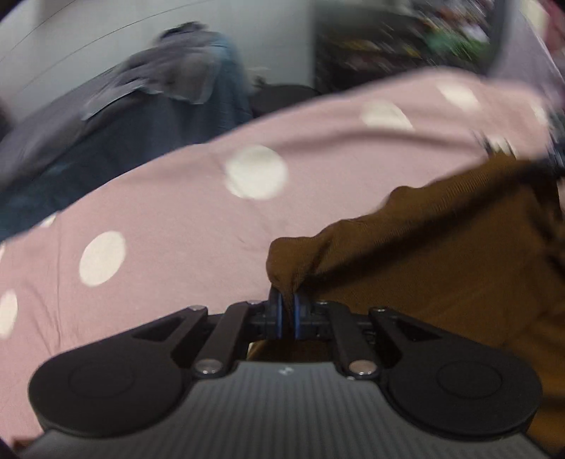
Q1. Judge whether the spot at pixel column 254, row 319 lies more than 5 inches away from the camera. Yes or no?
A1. no

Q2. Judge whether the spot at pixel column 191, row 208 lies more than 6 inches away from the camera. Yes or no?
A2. yes

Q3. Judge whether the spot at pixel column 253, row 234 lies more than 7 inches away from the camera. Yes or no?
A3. yes

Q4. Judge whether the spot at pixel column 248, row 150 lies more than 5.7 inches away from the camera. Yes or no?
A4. yes

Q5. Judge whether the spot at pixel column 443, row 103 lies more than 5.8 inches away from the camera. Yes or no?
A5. yes

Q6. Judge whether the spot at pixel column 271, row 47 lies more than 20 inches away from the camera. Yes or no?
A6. yes

